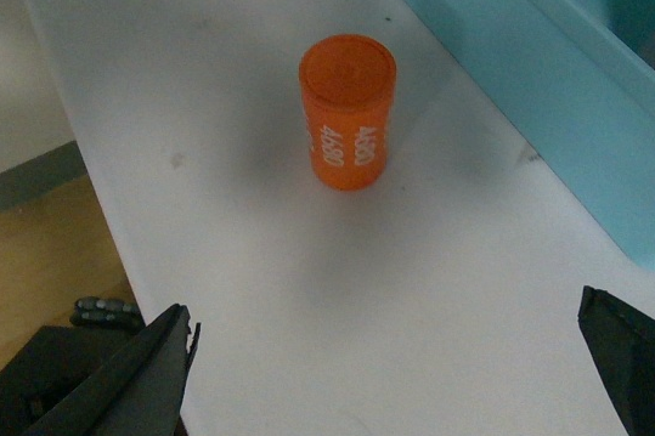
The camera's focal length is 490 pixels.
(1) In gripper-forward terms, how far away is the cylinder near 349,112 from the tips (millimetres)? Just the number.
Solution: 130
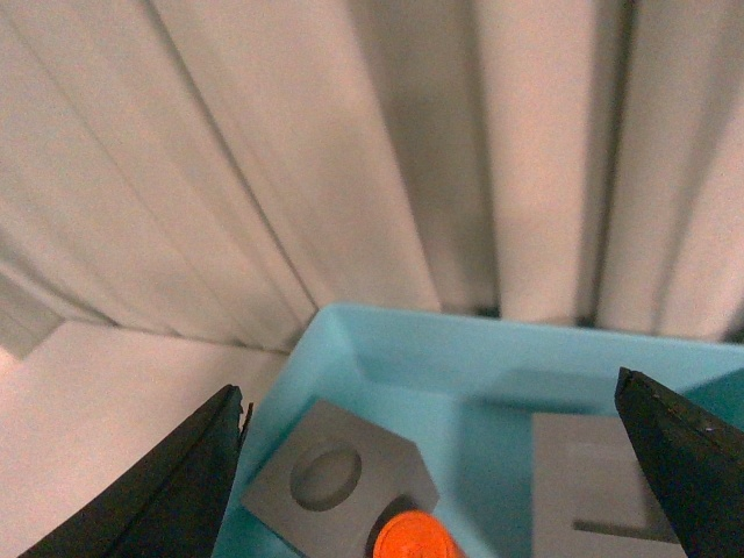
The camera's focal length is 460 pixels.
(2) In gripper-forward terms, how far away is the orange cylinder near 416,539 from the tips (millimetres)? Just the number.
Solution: 76
